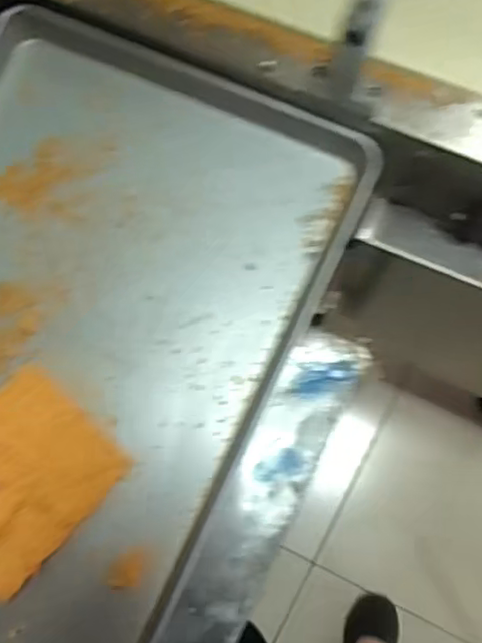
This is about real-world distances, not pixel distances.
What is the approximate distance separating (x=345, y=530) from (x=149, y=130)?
0.851m

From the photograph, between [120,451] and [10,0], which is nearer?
[120,451]

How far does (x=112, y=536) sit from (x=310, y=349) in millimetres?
256

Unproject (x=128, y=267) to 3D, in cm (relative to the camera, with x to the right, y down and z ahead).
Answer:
(-11.4, -5.2, 61.6)

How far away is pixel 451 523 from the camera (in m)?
1.171

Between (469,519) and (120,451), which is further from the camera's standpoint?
(469,519)

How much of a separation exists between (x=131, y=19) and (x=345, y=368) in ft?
1.255

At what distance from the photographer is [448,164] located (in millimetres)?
630

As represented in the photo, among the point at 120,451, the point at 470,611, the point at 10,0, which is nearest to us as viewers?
the point at 120,451

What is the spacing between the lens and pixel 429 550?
116.7 cm

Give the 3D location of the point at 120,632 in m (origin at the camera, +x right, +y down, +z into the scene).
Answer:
(-0.111, 0.289, 0.523)

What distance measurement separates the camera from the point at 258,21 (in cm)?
59.2

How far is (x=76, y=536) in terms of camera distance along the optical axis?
0.530 m

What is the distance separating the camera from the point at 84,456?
1.801ft

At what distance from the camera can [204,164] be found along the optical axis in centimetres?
63.2

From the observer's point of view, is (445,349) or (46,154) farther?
(445,349)

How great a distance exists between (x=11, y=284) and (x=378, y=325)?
0.759 metres

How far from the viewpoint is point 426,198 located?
662mm

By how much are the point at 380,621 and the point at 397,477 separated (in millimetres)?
271

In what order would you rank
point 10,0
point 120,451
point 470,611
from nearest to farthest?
point 120,451
point 10,0
point 470,611

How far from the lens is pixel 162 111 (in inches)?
24.92

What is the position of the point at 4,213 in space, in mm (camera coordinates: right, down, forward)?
(-238, -106, 613)

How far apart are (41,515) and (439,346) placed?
87.1 centimetres
